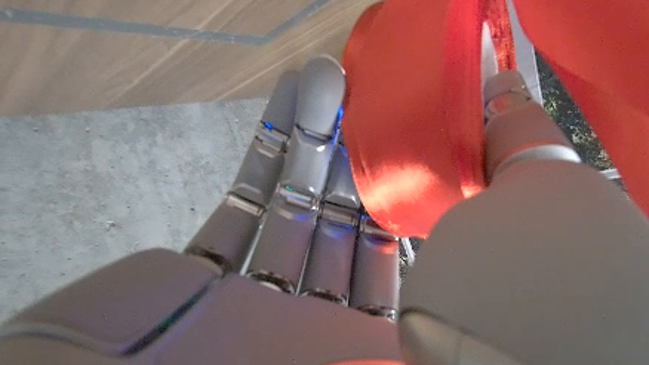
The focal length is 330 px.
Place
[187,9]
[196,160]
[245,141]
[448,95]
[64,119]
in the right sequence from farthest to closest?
1. [245,141]
2. [196,160]
3. [64,119]
4. [187,9]
5. [448,95]

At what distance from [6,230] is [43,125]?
11.9 cm

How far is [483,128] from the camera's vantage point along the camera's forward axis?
0.088 meters

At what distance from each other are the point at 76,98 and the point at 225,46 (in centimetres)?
17.9

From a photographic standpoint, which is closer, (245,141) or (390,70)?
(390,70)

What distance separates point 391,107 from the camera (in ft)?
0.311

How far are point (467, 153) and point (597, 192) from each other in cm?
3.7

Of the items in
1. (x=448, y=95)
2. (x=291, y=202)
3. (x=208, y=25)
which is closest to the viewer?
(x=448, y=95)

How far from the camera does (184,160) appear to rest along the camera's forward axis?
0.569 m

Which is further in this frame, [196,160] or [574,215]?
[196,160]

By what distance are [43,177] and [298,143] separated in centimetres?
45.3

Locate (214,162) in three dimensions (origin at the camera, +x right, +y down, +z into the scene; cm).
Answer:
(-18.3, -2.8, 60.7)

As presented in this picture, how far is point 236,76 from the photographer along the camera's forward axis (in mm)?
526

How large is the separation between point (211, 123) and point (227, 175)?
0.085 m

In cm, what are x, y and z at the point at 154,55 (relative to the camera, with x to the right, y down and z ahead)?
(-16.8, -11.6, 38.1)

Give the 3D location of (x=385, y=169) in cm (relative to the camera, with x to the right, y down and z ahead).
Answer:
(1.9, -0.3, 10.0)

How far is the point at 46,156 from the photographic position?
448mm

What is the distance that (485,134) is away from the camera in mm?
87

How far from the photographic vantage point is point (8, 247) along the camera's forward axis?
406 mm

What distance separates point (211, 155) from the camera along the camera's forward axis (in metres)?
0.606

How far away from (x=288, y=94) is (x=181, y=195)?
0.478m

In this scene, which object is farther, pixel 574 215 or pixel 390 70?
pixel 390 70

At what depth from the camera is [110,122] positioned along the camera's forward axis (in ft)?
1.657
